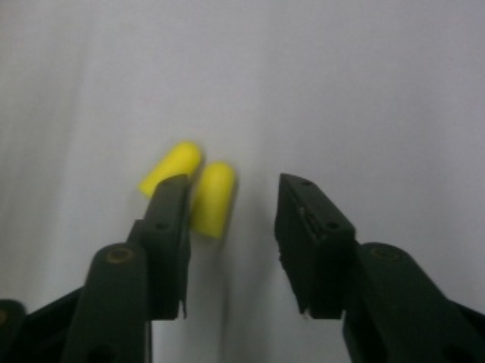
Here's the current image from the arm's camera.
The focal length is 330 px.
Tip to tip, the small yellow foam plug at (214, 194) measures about 0.026 meters.
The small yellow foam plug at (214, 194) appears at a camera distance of 0.112 meters.
